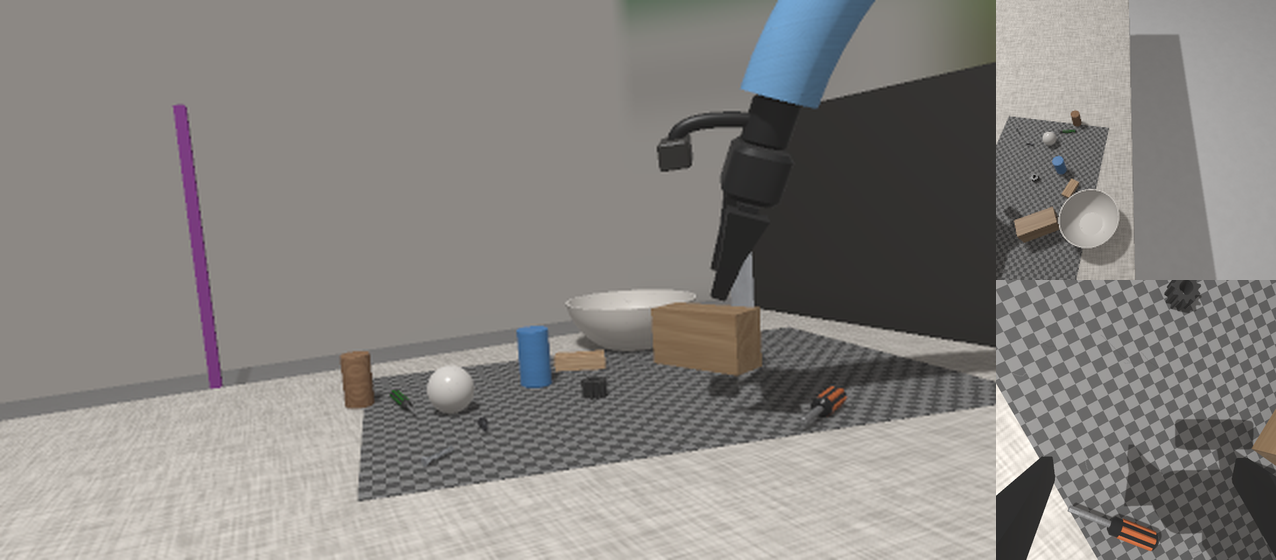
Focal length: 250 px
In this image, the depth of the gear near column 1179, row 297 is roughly 9.0 inches.
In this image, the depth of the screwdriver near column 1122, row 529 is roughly 9.0 inches.
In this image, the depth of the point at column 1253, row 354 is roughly 10.6 inches.
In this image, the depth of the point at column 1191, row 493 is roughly 10.4 inches.
